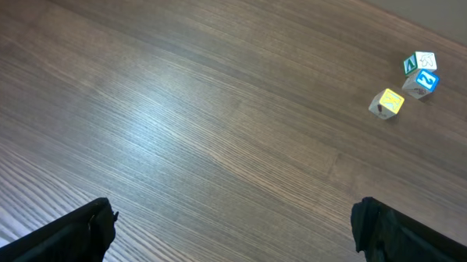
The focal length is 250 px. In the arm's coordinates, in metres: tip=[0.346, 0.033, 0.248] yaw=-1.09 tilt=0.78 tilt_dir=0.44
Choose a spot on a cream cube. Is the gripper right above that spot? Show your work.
Cream cube: at (386, 103)
Spot straight below the gripper: (227, 207)
Offset right in the picture ≈ 0.231 m
Offset up in the picture ≈ 0.147 m
Picture right, in the arm's axes = (cos(yaw), sin(yaw)) = (cos(-1.09), sin(-1.09)) = (0.462, -0.887)
Picture up, in the arm's axes = (-sin(yaw), cos(yaw)) = (0.887, 0.462)
Move = offset right × picture right + offset up × picture up = 0.231 × (0.462, -0.887) + 0.147 × (0.887, 0.462) = (0.237, -0.137) m
Target = tip + move = (0.346, 0.033) + (0.237, -0.137) = (0.583, -0.104) m
Distance to move = √(0.237² + (-0.137)²) = 0.274 m
Lined up (within 0.02 m)? 0.274 ≥ 0.02, so no
